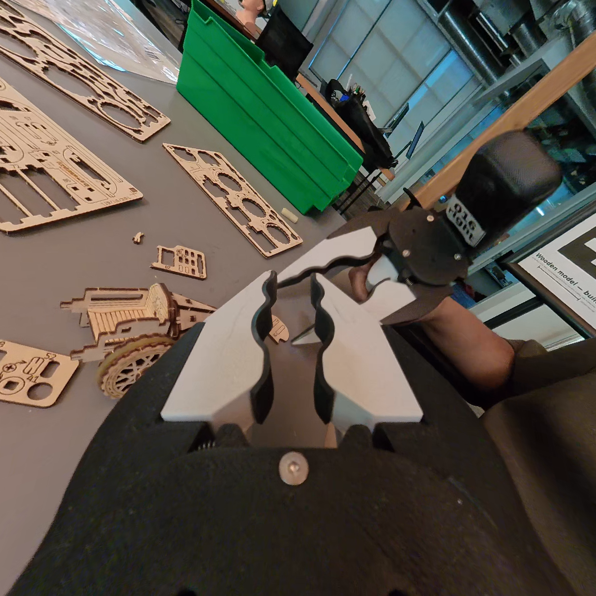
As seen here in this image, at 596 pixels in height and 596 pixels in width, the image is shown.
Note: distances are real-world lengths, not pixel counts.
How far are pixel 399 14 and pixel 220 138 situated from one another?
22.118 ft

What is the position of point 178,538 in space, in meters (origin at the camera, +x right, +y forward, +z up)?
(-0.020, 0.041, -0.040)

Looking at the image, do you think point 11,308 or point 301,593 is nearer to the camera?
point 301,593

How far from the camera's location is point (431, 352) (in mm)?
365

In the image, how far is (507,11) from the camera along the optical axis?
3242mm

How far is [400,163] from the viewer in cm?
478.5

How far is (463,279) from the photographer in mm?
200

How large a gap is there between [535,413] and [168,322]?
1.070ft

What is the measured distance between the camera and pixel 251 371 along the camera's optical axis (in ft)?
0.25

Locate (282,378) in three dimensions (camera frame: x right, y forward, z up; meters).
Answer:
(-0.012, 0.188, -0.061)

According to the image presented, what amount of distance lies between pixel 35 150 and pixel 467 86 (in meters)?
6.92

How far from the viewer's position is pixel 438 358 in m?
0.37

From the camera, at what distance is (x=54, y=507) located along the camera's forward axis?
90 mm

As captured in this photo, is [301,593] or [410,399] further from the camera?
[410,399]

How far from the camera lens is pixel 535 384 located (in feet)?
1.04

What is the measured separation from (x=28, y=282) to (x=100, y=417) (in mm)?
77

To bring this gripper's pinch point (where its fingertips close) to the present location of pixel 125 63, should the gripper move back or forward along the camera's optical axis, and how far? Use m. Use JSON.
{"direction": "forward", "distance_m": 0.165}

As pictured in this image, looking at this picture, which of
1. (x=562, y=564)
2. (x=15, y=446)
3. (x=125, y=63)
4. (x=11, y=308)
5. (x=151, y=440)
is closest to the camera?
(x=151, y=440)

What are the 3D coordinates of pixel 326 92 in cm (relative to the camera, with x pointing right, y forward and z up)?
(16.5, 143.6, 118.1)

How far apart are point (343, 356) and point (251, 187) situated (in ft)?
1.02

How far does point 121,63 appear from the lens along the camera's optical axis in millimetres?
312

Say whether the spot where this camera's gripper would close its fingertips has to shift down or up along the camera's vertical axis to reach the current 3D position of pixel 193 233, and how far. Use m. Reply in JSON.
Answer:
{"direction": "up", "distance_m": 0.042}

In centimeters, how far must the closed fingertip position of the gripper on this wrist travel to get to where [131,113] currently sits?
26.9

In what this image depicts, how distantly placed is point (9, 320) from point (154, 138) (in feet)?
0.78

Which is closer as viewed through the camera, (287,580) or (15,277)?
(287,580)

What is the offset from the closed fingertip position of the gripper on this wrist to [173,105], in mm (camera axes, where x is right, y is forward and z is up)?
(-169, 188, 248)

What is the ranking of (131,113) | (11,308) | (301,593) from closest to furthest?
(301,593) < (11,308) < (131,113)
